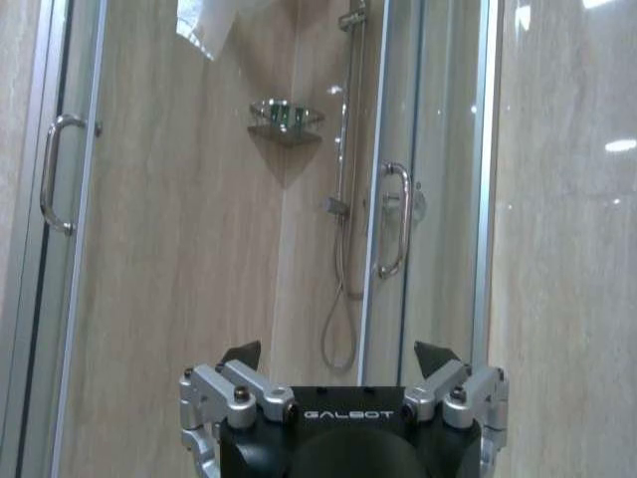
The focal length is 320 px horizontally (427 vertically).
[INFO] the surface at 232,273 depth from viewpoint: 128.9 cm.
[INFO] the surface at 572,72 depth value: 76.9 cm.
[INFO] the surface at 119,399 observed depth: 100.1 cm.
[INFO] the surface at 203,325–the surface at 161,316 distance: 15.9 cm.
